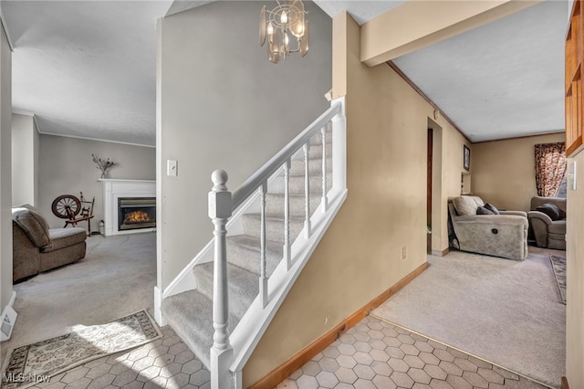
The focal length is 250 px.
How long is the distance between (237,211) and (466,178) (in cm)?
593

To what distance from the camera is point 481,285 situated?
8.60ft

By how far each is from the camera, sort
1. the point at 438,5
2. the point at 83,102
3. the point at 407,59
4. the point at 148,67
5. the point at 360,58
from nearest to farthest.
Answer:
1. the point at 438,5
2. the point at 360,58
3. the point at 407,59
4. the point at 148,67
5. the point at 83,102

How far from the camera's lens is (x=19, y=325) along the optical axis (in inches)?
72.2

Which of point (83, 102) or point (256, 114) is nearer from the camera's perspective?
point (256, 114)

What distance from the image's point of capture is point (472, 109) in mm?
3484

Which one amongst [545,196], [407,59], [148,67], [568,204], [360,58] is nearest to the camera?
[568,204]

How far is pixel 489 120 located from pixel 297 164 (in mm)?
3724

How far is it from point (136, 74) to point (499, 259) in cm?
537

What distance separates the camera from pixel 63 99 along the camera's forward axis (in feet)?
11.9

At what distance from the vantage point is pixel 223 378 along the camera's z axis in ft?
3.53

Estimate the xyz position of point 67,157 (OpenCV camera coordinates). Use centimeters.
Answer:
(-510, -84, 564)

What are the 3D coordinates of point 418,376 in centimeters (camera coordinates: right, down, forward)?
(70, 100, 136)

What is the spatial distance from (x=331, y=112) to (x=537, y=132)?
18.8 ft

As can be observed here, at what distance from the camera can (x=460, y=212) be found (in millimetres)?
3914

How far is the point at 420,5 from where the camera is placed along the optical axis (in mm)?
1560

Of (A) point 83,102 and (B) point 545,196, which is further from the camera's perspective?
(B) point 545,196

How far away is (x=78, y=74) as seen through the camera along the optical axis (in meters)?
2.91

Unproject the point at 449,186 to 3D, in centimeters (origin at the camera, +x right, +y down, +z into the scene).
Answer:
(261, -13, 410)

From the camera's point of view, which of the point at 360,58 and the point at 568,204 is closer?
the point at 568,204

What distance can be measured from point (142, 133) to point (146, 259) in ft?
11.1

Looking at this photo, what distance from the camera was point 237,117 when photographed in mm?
2297

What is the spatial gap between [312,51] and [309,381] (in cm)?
348
